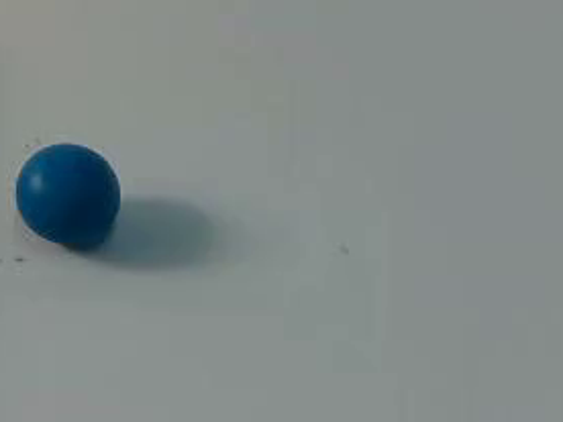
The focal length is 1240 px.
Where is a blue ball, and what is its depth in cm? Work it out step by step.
Pixel: (68, 186)
Opposite edges: (19, 174), (117, 214)
Apparent span = √((117 - 19)² + (214 - 174)²) = 106 px
Physical span ≈ 4.4 cm
Distance = focal length × physical span / apparent span = 1240 × 4.4 / 106 = 51.5 cm
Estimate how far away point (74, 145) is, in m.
0.52
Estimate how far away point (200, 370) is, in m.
0.48
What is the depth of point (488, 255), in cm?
51.3
